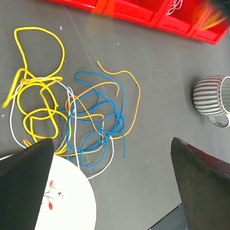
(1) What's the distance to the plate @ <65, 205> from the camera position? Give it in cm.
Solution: about 30 centimetres
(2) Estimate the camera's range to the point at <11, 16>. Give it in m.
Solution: about 0.27 metres
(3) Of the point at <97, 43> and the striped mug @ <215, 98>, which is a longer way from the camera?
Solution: the striped mug @ <215, 98>
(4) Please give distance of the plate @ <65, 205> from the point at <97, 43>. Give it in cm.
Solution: about 27 centimetres
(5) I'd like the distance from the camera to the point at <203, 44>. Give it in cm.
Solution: about 57 centimetres
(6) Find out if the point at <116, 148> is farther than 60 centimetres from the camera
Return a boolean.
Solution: false
